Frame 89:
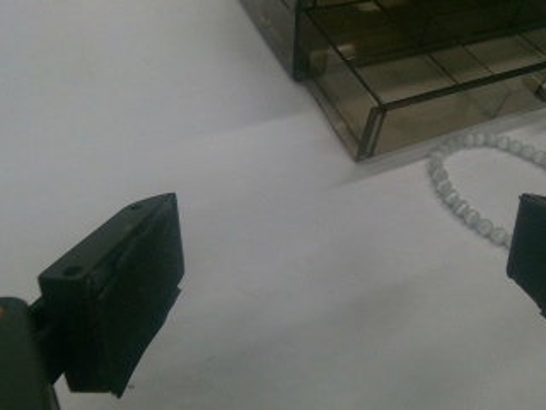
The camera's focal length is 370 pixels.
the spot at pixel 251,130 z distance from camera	7 inches
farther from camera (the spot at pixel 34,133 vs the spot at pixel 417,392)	the spot at pixel 34,133
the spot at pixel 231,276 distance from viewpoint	5 inches
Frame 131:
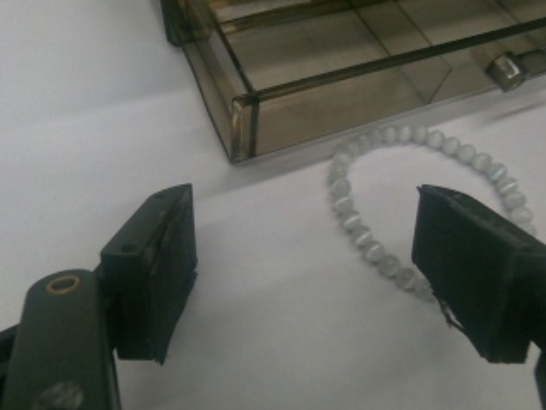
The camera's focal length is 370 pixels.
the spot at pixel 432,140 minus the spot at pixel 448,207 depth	2 inches
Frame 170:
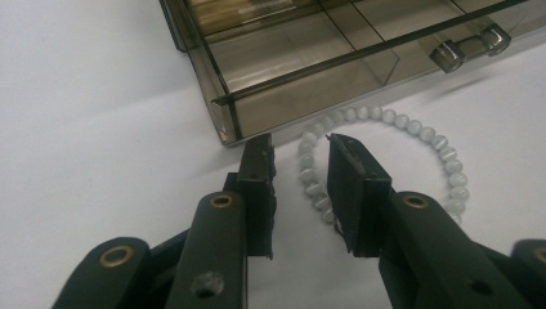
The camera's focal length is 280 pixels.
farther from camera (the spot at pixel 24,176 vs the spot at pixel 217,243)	the spot at pixel 24,176
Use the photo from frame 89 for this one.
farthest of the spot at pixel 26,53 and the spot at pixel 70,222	the spot at pixel 26,53
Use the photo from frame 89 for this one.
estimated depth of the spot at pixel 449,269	5 inches
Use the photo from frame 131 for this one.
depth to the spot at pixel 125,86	5 inches
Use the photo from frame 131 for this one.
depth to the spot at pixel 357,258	4 inches
